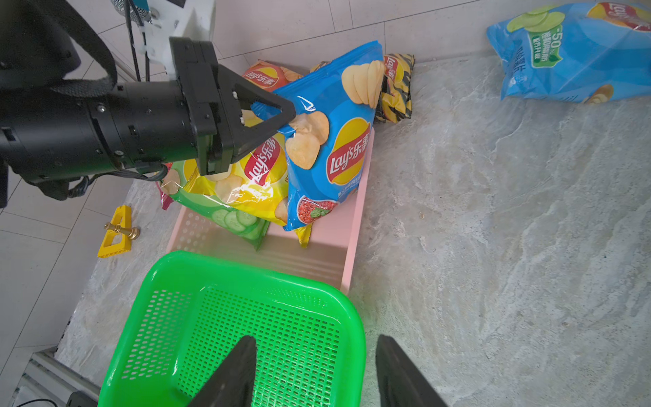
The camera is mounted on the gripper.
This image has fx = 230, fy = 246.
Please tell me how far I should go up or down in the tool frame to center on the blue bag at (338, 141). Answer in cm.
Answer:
4.1 centimetres up.
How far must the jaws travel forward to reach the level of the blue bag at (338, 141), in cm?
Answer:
21.5 centimetres.
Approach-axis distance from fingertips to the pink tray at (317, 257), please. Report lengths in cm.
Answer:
26.9 centimetres.
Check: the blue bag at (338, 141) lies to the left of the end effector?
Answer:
No.
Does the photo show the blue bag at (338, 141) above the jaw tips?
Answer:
Yes.
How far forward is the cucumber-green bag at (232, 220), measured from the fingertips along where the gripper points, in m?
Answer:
0.285 metres.
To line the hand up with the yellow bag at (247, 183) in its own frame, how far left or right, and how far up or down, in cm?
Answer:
10.7 centimetres left and 2.7 centimetres down.
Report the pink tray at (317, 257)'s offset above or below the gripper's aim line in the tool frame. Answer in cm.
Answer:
15.6 centimetres down.
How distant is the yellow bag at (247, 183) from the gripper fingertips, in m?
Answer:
0.289 metres.
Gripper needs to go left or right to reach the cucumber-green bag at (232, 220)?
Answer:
Left.
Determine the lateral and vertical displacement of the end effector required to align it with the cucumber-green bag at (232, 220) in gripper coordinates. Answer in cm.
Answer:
14.7 centimetres left and 9.5 centimetres down.
